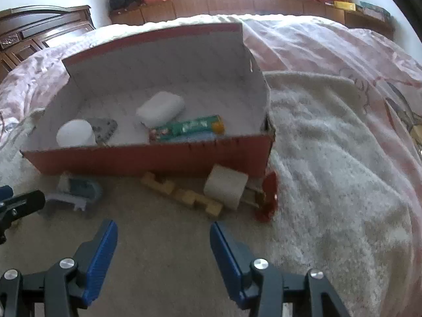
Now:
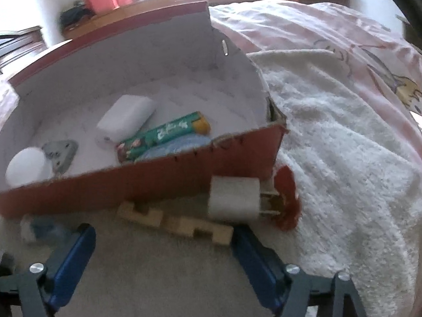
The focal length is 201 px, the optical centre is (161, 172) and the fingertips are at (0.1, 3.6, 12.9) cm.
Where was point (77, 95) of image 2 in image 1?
[121, 83]
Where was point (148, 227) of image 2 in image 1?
[162, 193]
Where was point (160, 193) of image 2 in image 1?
[176, 170]
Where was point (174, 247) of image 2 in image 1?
[178, 212]
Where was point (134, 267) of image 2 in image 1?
[144, 222]
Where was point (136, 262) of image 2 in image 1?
[146, 219]
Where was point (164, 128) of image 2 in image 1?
[188, 124]
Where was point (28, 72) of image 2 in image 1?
[81, 56]
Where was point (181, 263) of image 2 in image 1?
[180, 224]
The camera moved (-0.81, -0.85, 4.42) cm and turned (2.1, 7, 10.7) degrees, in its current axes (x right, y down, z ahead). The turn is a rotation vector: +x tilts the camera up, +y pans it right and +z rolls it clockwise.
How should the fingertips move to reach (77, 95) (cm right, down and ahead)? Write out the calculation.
Same point in image 1: (121, 83)
Lens distortion: too large to triangulate
Depth by eye ≈ 24.0 cm
Right of the camera ≈ -11.4 cm
Down from the camera ≈ -10.4 cm
From the fingertips = (right, down, depth) - fingertips = (-11.4, -10.4, 24.0) - (0.1, 3.6, 12.9) = (-11.5, -14.0, 11.1) cm
Between the fingers? no
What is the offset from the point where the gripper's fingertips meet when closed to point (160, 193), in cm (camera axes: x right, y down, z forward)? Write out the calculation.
Same point in image 1: (176, 170)
Lens distortion: small
Corrected for the turn = (176, 170) rotated by (-2.1, -7, -10.7) degrees = (152, 177)
Parallax in y = 177 - 193 = -16 px
Pixels from centre = 177 - 172 = 5 px
Depth = (focal length * move down - pixels from centre * move ahead) / parallax = (201 * (-0.85) - 5 * 4.42) / (-16) = (-170.85 - 22.1) / (-16) = -192.95 / (-16) = 12.1 cm
Right of the camera = (x - centre x) * depth / focal length = (160 - 161) * 12.1 / 201 = -0.1 cm
Down from the camera = (y - centre y) * depth / focal length = (193 - 172) * 12.1 / 201 = 1.3 cm
From the fingertips = (right, down, depth) - fingertips = (-0.1, 1.3, 12.1) - (0.1, 3.6, 12.9) = (-0.2, -2.3, -0.8) cm
Between the fingers? no
